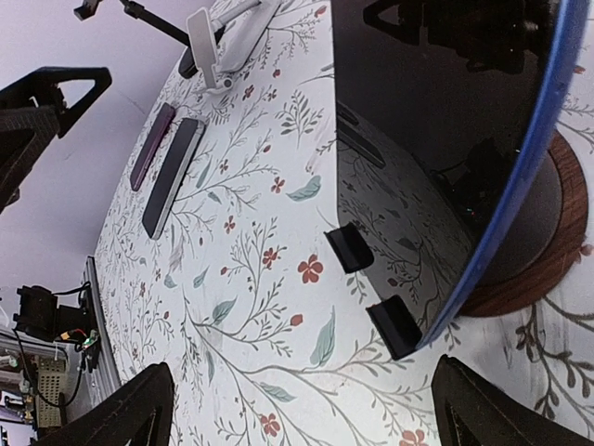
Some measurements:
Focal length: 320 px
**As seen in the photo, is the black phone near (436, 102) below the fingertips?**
no

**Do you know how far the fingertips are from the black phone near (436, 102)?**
0.088 metres

